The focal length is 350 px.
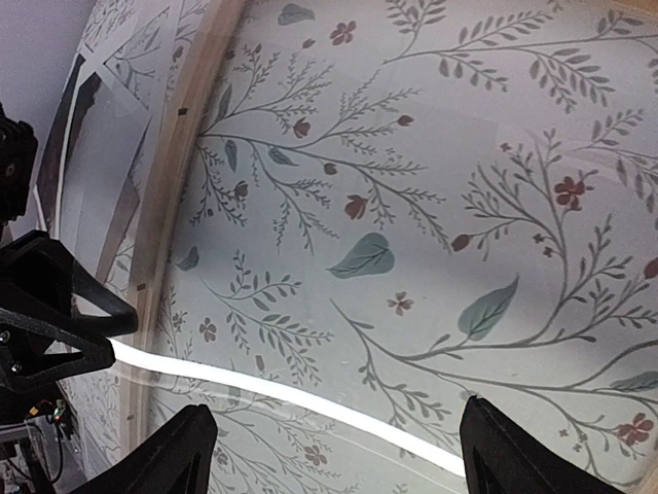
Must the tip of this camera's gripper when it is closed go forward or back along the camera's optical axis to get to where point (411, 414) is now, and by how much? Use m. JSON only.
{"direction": "forward", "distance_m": 0.054}

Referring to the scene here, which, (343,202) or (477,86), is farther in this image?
(343,202)

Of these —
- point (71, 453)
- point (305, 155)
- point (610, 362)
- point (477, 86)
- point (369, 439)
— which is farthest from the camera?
point (71, 453)

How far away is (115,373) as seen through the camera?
297mm

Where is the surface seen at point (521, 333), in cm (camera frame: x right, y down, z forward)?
(7.7, 3.6, 12.5)

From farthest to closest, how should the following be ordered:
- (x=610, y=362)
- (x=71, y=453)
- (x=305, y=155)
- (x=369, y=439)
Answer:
(x=71, y=453) > (x=305, y=155) > (x=369, y=439) > (x=610, y=362)

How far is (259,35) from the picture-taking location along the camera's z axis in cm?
20.5

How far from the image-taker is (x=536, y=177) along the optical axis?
0.124 metres

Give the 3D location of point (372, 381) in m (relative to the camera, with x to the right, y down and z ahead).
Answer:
(0.020, 0.064, 0.158)

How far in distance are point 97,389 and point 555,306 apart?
17.64 inches

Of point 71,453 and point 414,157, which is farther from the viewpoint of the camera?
point 71,453

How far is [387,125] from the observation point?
0.158 m

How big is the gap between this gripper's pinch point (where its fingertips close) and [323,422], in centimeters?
8.8

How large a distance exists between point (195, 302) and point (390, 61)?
19.0 centimetres

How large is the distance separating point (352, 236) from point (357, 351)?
55 mm

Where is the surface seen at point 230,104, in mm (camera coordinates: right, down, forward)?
(-66, -93, 214)

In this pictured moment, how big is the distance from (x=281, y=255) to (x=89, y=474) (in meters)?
0.541

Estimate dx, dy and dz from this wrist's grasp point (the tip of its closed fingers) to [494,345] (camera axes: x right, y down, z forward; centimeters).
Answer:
(6.6, -1.1, 3.7)

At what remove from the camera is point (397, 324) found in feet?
0.502

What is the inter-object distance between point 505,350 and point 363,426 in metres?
0.079

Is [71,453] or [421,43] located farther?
[71,453]

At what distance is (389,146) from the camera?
15.7cm

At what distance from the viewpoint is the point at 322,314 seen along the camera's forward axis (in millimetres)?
173

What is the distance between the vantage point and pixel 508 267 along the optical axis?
0.423 feet

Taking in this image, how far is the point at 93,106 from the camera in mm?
356

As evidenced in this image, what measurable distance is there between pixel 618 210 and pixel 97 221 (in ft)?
1.375

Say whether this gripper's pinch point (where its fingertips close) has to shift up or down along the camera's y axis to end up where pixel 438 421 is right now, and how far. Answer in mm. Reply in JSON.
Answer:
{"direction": "down", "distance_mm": 27}
